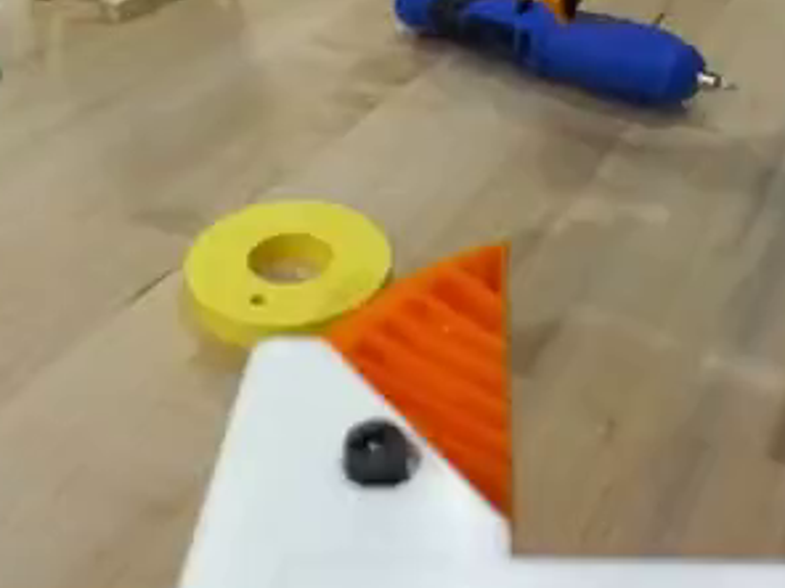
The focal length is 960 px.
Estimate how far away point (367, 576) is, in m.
0.108
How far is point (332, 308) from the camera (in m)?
0.401
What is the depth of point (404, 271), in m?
0.446
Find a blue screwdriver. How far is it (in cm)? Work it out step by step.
Position in the image: (627, 59)
Opposite edges: (396, 8), (724, 83)
Apparent size = √((724 - 396)² + (83 - 8)²) = 336 px
Physical size ≈ 21.7 cm
Depth = focal length · physical size / apparent size = 960 · 21.7 / 336 = 62.0 cm
